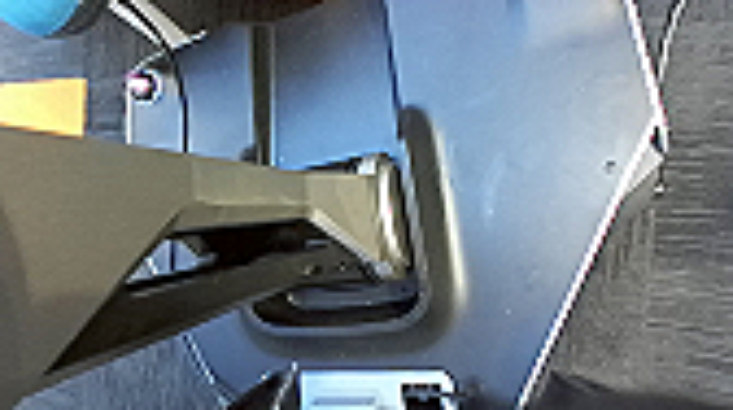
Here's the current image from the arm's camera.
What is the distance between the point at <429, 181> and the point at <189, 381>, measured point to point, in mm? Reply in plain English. The distance is about 739 millimeters.
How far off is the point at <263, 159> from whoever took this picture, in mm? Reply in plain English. I'd say 486 millimeters.
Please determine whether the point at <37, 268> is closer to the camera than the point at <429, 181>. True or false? True
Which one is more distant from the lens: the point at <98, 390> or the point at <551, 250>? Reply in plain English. The point at <98, 390> is the farther one.
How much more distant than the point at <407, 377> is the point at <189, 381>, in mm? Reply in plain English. Estimated 449 millimeters.
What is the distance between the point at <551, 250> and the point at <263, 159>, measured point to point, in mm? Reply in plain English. approx 343 millimeters
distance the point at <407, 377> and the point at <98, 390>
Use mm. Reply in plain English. 917 millimeters
